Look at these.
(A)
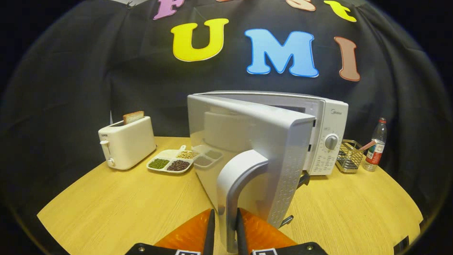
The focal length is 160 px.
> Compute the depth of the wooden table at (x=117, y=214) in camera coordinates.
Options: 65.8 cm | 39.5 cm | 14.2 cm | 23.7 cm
23.7 cm
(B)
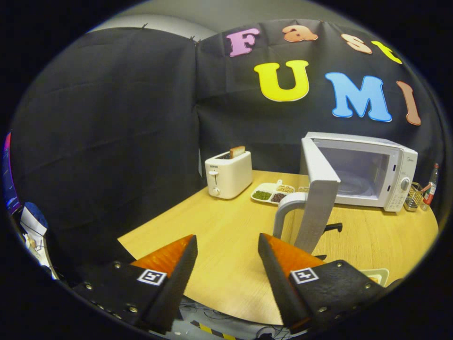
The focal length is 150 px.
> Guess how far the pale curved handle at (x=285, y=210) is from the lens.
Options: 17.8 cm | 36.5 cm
17.8 cm
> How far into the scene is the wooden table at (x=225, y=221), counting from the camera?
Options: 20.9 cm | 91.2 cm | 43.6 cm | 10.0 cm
43.6 cm
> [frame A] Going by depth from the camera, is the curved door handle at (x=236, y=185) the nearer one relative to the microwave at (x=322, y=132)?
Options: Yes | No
Yes
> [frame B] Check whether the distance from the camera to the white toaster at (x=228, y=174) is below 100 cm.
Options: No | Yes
Yes
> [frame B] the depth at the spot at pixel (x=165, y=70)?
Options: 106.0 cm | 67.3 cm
67.3 cm
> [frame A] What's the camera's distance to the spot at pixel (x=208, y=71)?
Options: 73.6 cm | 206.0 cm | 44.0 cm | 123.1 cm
73.6 cm
